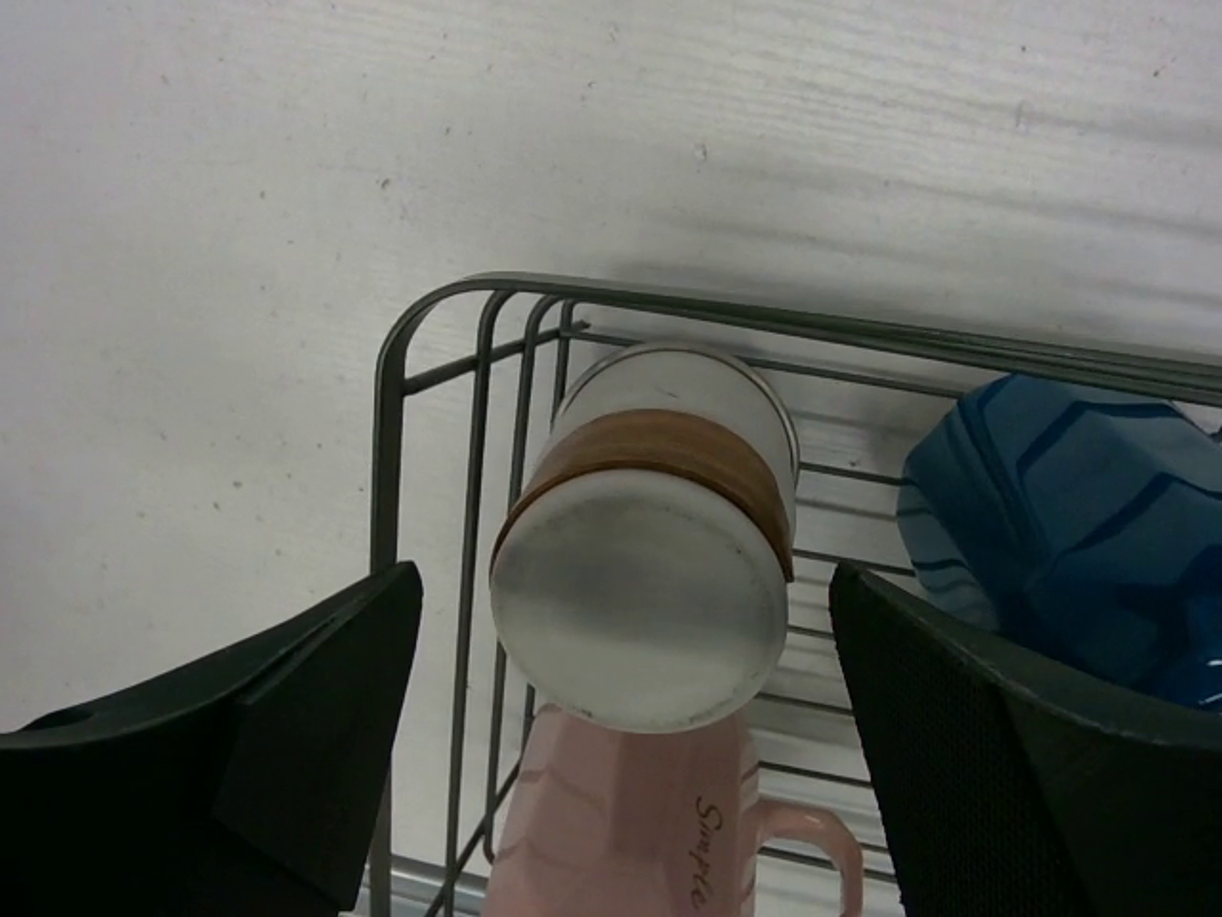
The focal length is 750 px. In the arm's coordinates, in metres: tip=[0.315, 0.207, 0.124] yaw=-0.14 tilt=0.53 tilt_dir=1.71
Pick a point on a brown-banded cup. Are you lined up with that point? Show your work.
Brown-banded cup: at (648, 554)
Going straight down, the gripper lands at: (619, 560)
Error right in the image ≈ 0.006 m
Error up in the image ≈ 0.002 m
Image right, in the arm's axes = (cos(yaw), sin(yaw)) = (cos(-0.14), sin(-0.14)) = (0.990, -0.140)
Image up, in the arm's axes = (-sin(yaw), cos(yaw)) = (0.140, 0.990)
Move = error right · image right + error up · image up = 0.006 · (0.990, -0.140) + 0.002 · (0.140, 0.990) = (0.006, 0.001) m
Goal = tip + move = (0.315, 0.207) + (0.006, 0.001) = (0.321, 0.208) m
Distance to move = √(0.006² + 0.001²) = 0.006 m
Lined up (within 0.02 m)? 0.006 < 0.02, so yes
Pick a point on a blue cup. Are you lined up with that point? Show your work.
Blue cup: at (1070, 514)
Going straight down, the gripper lands at: (619, 560)
Error right in the image ≈ 0.090 m
Error up in the image ≈ 0.007 m
Image right, in the arm's axes = (cos(yaw), sin(yaw)) = (cos(-0.14), sin(-0.14)) = (0.990, -0.140)
Image up, in the arm's axes = (-sin(yaw), cos(yaw)) = (0.140, 0.990)
Move = error right · image right + error up · image up = 0.090 · (0.990, -0.140) + 0.007 · (0.140, 0.990) = (0.090, -0.006) m
Goal = tip + move = (0.315, 0.207) + (0.090, -0.006) = (0.405, 0.201) m
Distance to move = √(0.090² + (-0.006)²) = 0.090 m
Lined up (within 0.02 m)? 0.090 ≥ 0.02, so no
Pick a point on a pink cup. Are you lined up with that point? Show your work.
Pink cup: at (631, 822)
Going straight down, the gripper lands at: (619, 560)
Error right in the image ≈ 0.000 m
Error up in the image ≈ -0.091 m
Image right, in the arm's axes = (cos(yaw), sin(yaw)) = (cos(-0.14), sin(-0.14)) = (0.990, -0.140)
Image up, in the arm's axes = (-sin(yaw), cos(yaw)) = (0.140, 0.990)
Move = error right · image right + error up · image up = 0.000 · (0.990, -0.140) + (-0.091) · (0.140, 0.990) = (-0.013, -0.090) m
Goal = tip + move = (0.315, 0.207) + (-0.013, -0.090) = (0.302, 0.117) m
Distance to move = √((-0.013)² + (-0.090)²) = 0.091 m
Lined up (within 0.02 m)? 0.091 ≥ 0.02, so no
